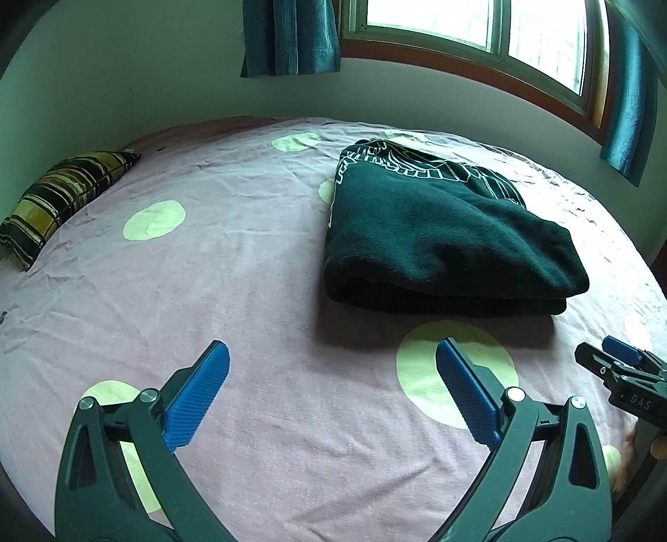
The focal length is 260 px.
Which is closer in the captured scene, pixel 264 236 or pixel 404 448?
pixel 404 448

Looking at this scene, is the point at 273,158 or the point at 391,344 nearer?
the point at 391,344

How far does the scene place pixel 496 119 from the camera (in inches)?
24.50

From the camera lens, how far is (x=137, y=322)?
0.19 meters

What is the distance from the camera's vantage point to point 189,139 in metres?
0.56

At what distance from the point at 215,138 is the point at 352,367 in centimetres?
62.7

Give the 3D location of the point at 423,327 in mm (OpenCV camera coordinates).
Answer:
(76, 47, 202)

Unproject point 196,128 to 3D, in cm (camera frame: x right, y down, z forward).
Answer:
(-41.0, -43.3, 60.3)

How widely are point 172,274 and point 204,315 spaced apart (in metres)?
0.08

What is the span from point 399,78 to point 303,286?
77.4 cm

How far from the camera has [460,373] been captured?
86 mm

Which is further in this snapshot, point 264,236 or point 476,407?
point 264,236

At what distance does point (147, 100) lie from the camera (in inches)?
27.50

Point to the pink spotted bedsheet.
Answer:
(259, 267)

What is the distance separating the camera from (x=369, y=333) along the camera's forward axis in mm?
198

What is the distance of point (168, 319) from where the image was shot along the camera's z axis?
19.6 centimetres

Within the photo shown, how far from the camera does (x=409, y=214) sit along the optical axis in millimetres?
203

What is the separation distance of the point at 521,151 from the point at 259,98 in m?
0.95

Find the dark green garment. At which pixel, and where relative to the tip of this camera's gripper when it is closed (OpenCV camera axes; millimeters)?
(442,246), offset (83, -54, 51)

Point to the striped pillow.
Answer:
(62, 200)
